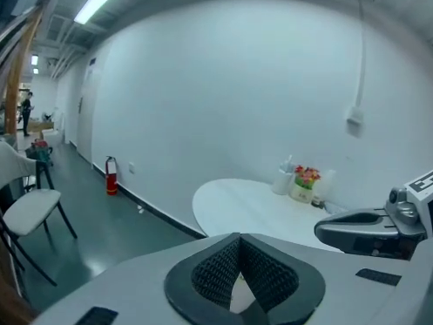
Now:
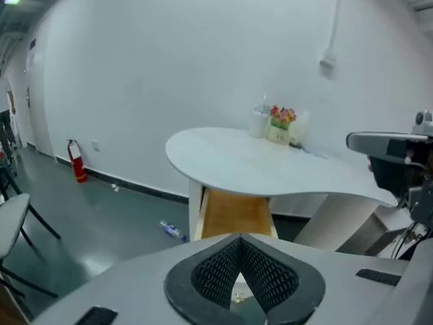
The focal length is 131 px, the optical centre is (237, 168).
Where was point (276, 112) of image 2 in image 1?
[300, 171]
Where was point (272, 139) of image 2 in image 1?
[294, 197]
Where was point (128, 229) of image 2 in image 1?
[142, 251]
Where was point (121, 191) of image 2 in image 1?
[145, 214]
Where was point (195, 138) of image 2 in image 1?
[220, 191]
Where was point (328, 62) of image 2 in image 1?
[354, 120]
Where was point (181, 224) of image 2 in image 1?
hidden
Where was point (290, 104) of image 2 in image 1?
[314, 165]
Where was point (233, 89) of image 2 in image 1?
[262, 145]
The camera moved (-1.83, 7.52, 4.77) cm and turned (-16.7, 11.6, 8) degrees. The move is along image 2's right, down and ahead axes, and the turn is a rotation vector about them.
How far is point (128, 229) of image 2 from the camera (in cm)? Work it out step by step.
In image 1: (142, 251)
Lens distortion: too large to triangulate
Depth ≈ 79.9 cm
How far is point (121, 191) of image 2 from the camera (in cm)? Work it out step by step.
In image 1: (145, 214)
Lens distortion: too large to triangulate
Depth ≈ 105.5 cm
